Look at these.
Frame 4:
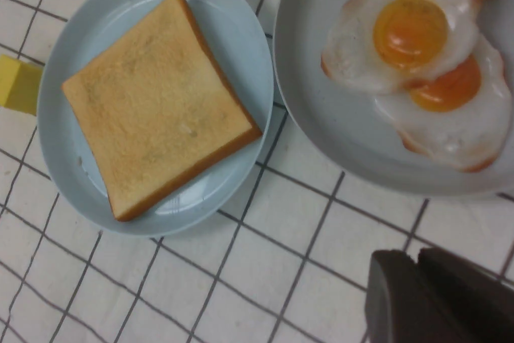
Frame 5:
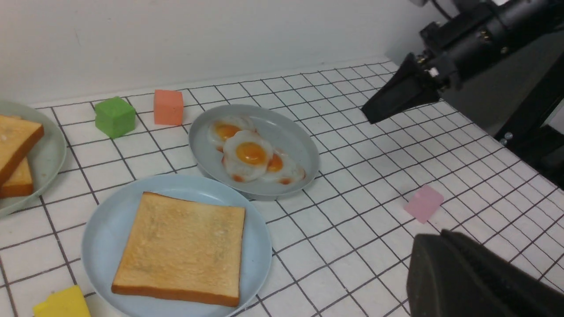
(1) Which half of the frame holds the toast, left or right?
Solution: left
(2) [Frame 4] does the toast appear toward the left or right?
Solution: left
